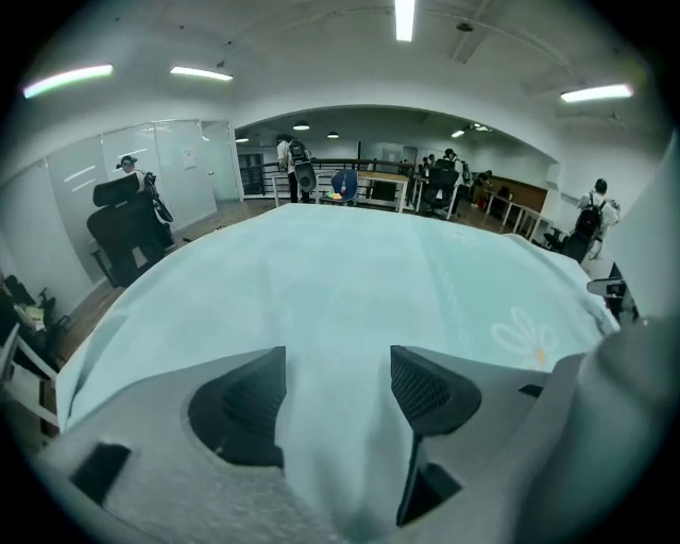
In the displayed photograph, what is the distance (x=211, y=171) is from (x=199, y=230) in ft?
6.25

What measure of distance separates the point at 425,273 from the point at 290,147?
100.90 inches

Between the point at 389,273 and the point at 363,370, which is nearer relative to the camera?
the point at 363,370

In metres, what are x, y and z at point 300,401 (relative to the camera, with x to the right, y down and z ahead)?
(-0.030, 0.100, 0.100)

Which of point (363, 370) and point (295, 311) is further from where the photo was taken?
point (295, 311)

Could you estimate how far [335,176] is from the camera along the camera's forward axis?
7.278 feet

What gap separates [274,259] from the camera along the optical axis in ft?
0.84

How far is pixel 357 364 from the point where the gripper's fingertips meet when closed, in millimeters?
34

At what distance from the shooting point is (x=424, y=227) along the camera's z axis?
39.6 cm

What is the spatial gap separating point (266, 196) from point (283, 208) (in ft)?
14.72

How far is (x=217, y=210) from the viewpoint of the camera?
3.45 metres

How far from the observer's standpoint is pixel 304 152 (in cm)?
201.3

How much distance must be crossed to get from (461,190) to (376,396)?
434.4 centimetres

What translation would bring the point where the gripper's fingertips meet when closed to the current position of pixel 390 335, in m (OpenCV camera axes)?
(0.042, 0.012, 0.040)

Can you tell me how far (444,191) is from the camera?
7.612 ft

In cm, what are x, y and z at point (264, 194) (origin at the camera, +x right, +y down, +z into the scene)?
(-221.5, -218.1, 417.7)

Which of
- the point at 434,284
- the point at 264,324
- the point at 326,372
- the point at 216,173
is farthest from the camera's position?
the point at 216,173

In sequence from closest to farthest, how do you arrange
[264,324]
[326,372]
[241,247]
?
[326,372] → [264,324] → [241,247]

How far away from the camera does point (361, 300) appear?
0.19 metres

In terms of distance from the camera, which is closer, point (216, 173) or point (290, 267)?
point (290, 267)

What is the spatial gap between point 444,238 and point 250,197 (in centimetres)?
525.7

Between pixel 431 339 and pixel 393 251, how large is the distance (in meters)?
0.18

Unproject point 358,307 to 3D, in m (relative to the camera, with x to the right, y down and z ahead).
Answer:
(0.021, 0.043, 0.179)

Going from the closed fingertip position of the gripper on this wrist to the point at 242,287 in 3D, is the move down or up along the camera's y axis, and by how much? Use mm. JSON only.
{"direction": "up", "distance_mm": 29}

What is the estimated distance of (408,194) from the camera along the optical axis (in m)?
3.44

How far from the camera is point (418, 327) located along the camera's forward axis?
0.511 ft

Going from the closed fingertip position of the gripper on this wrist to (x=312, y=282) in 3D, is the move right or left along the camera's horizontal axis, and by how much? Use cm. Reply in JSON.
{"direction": "left", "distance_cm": 4.4}
